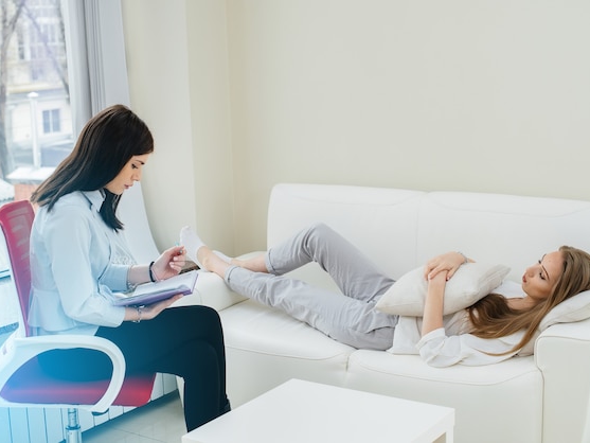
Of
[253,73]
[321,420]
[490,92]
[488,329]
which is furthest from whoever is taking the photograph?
[253,73]

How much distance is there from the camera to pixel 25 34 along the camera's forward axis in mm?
3578

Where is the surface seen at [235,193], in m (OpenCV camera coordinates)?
(-0.30, -0.14, 4.23)

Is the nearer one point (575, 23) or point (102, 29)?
point (575, 23)

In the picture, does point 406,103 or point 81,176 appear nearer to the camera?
point 81,176

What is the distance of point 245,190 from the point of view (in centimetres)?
420

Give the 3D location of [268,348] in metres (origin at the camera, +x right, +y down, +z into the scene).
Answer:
(-0.10, 0.46, 3.06)

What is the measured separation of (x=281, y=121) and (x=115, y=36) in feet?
2.82

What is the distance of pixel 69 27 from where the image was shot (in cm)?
369

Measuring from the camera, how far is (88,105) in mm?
3796

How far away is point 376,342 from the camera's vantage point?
2998 millimetres

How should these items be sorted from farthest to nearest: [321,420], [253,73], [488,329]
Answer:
[253,73]
[488,329]
[321,420]

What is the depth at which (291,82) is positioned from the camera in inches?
155

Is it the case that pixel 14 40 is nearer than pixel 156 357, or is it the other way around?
pixel 156 357

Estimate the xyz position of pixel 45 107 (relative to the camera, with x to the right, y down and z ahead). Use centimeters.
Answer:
(-111, -51, 370)

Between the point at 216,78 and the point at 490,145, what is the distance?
139 cm

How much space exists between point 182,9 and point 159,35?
18 centimetres

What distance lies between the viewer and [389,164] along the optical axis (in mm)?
3689

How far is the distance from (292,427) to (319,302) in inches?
40.2

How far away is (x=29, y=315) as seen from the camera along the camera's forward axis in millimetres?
2393

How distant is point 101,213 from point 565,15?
6.15ft

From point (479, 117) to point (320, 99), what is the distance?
2.57 feet

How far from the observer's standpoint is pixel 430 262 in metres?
3.01
